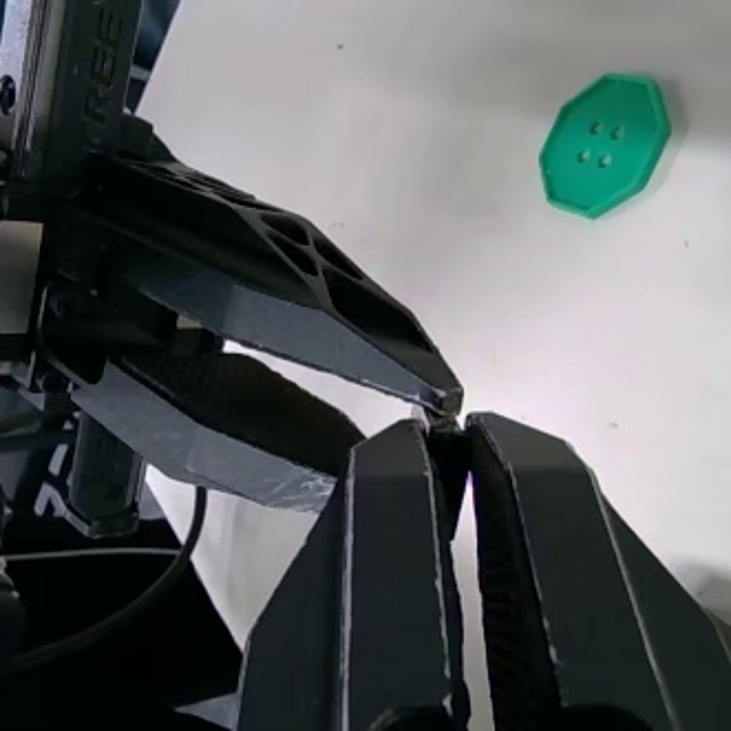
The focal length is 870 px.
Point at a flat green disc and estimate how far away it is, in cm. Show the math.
Location: (601, 146)
Endpoints: (577, 213), (632, 75)
Span in the image = √((632 - 577)² + (213 - 75)²) = 149 px
True span ≈ 4.4 cm
Depth = focal length × true span / span in the image = 870 × 4.4 / 149 = 25.7 cm
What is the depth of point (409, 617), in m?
0.06
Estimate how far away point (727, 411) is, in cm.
22.1
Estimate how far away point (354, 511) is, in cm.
7.5
